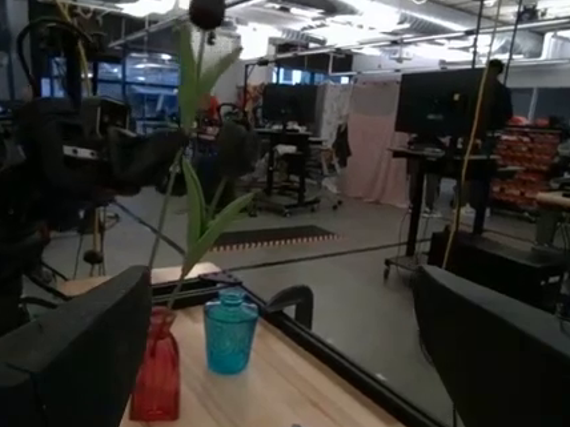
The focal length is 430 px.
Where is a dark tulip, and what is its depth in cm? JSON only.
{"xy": [204, 5], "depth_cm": 41.4}
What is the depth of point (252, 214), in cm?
476.4
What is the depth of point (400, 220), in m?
4.828
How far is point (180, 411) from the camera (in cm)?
46.2
